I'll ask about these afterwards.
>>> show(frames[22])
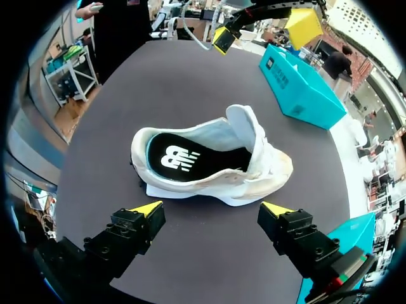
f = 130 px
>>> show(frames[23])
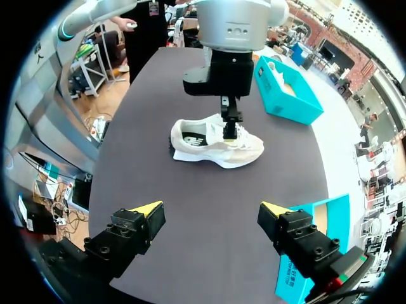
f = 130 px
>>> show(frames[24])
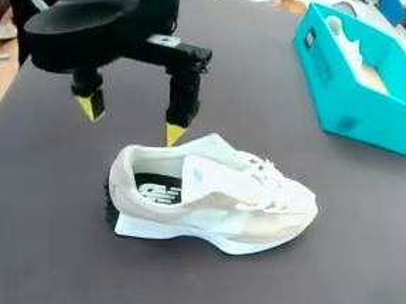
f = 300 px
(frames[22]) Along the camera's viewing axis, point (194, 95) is 13 in out.
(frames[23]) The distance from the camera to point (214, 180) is 15 in.
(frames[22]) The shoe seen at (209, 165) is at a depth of 8 in.
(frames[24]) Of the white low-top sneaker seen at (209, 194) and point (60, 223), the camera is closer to the white low-top sneaker seen at (209, 194).
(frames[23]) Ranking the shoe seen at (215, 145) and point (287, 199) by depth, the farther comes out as point (287, 199).
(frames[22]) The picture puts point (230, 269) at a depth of 7 in.
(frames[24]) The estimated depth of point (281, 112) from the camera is 23 in.
